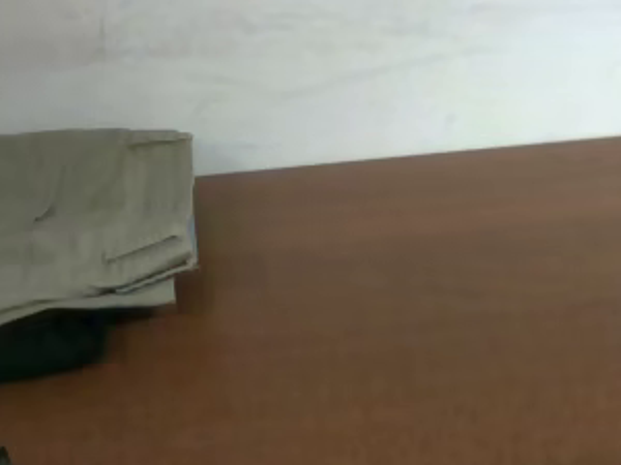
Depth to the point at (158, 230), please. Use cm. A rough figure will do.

That's 42 centimeters.

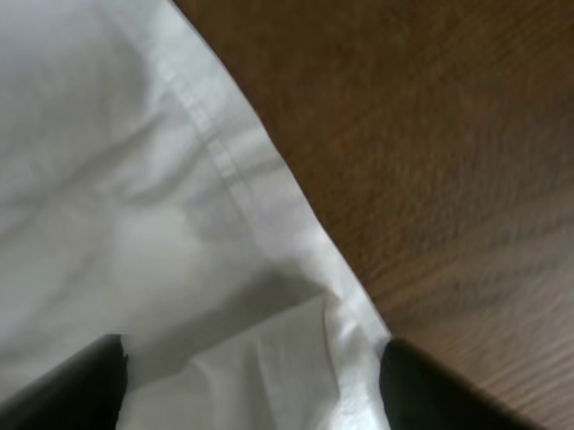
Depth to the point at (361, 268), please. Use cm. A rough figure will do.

That's 13 centimeters.

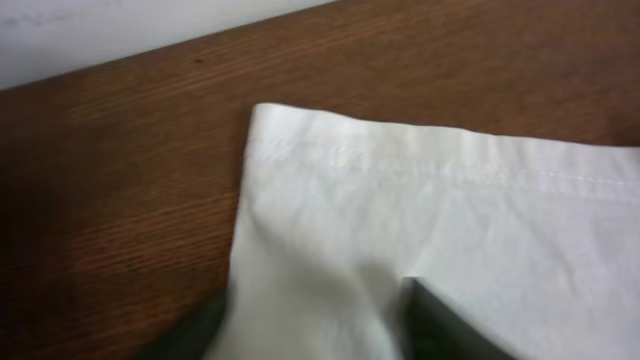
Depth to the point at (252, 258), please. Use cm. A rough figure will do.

That's 11 centimeters.

